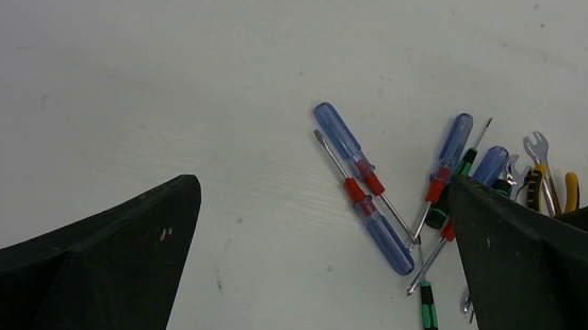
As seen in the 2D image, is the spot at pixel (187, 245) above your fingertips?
No.
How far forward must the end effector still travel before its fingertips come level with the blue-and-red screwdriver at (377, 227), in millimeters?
Approximately 96 millimeters.
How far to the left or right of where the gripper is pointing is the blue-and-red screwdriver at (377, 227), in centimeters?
Maybe 4.1 centimeters to the right.
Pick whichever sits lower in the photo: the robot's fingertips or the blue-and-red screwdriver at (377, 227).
In the photo, the blue-and-red screwdriver at (377, 227) appears lower than the robot's fingertips.
